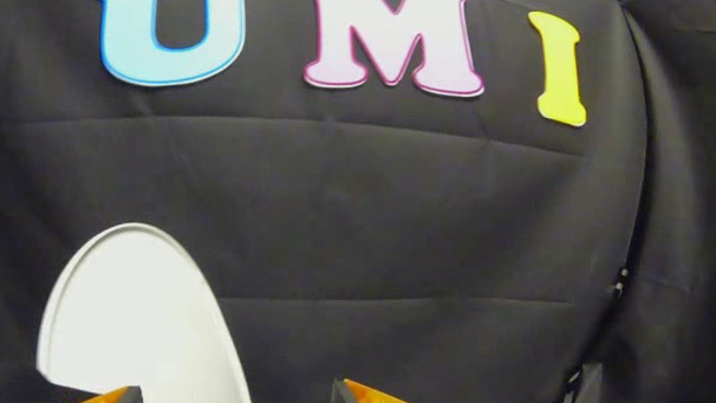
Guess how far the black cloth wall at (362, 209) is from the lens.
a: 76 cm b: 160 cm c: 336 cm
Answer: a: 76 cm
Compute the depth difference, the spot at pixel (529, 233) minus the spot at pixel (83, 47).
a: 198 cm b: 103 cm c: 53 cm d: 28 cm
Answer: d: 28 cm
How far away from the viewer does the spot at pixel (314, 183) sit?
a: 74 cm b: 34 cm
Answer: a: 74 cm
How far back from the lens is the spot at pixel (186, 127)?
a: 66 cm b: 103 cm
Answer: a: 66 cm
